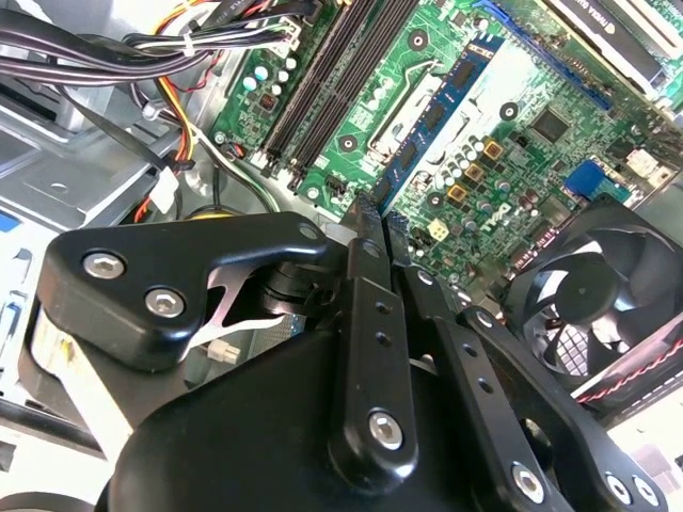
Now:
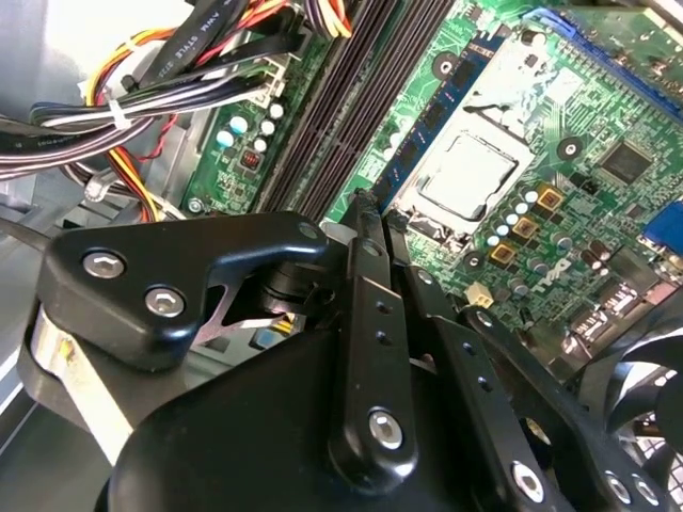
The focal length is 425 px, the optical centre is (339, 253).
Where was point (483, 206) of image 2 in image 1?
[443, 152]
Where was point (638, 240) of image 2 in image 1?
[561, 190]
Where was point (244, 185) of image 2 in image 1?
[260, 124]
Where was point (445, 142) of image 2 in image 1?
[415, 99]
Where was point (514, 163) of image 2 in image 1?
[467, 120]
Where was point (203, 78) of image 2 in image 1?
[246, 26]
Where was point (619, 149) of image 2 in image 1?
[545, 114]
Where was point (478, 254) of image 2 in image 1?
[439, 194]
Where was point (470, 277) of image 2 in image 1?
[432, 214]
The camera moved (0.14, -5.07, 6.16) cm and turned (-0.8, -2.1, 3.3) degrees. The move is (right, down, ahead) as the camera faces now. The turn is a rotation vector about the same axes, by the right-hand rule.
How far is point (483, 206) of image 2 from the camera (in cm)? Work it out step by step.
In image 1: (443, 152)
Lens distortion: small
Without the rotation = (443, 152) rotated by (0.8, 2.1, -3.3) degrees = (454, 138)
Parallax in y = 138 − 206 = -68 px
Pixels from centre = 138 − 253 = -115 px
Depth = (focal length × move down − pixels from centre × move ahead) / parallax = (425 × (-5.07) − (-115) × 6.16) / (-68) = (-2154.75 − (-708.4)) / (-68) = -1446.35 / (-68) = 21.3 cm
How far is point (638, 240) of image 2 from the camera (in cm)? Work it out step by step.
In image 1: (561, 190)
Lens distortion: small
Without the rotation = (561, 190) rotated by (0.8, 2.1, -3.3) degrees = (577, 169)
Parallax in y = 169 − 240 = -71 px
Pixels from centre = 169 − 253 = -84 px
Depth = (focal length × move down − pixels from centre × move ahead) / parallax = (425 × (-5.07) − (-84) × 6.16) / (-71) = (-2154.75 − (-517.44)) / (-71) = -1637.31 / (-71) = 23.1 cm
